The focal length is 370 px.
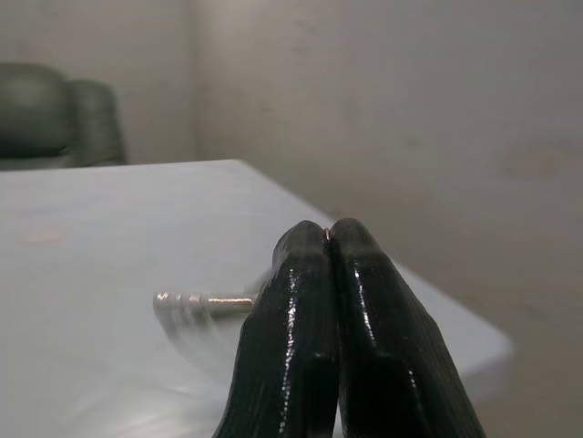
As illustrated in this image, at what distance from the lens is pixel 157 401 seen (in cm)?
24.0

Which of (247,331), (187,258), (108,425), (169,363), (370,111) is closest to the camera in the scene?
(247,331)

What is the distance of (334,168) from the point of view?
81.0 centimetres

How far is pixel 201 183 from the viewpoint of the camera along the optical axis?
0.786 meters

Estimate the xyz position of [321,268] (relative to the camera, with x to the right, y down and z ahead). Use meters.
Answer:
(0.006, 0.011, 0.072)

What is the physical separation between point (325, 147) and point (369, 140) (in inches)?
4.20

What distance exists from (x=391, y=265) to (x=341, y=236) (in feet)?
0.050

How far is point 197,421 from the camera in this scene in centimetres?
22.7

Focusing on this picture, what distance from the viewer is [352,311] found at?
65mm

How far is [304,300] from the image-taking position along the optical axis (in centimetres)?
6.4

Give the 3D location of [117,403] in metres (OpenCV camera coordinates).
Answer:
(-0.111, 0.122, 0.238)

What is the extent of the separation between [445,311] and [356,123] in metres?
0.497

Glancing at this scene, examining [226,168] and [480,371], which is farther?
[226,168]

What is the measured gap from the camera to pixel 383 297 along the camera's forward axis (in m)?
0.065

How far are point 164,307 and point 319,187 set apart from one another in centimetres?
57.2

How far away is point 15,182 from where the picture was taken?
0.814 m

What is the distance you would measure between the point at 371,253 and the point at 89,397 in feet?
0.816

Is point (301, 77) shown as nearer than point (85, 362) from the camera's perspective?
No

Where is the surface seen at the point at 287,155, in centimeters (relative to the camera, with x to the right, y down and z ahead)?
(-1.0, -15.0, 95.9)

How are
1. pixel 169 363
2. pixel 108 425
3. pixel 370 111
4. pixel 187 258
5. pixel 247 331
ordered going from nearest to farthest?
pixel 247 331, pixel 108 425, pixel 169 363, pixel 187 258, pixel 370 111

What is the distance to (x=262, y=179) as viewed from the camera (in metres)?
0.799

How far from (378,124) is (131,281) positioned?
0.558 m

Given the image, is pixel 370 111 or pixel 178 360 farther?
pixel 370 111
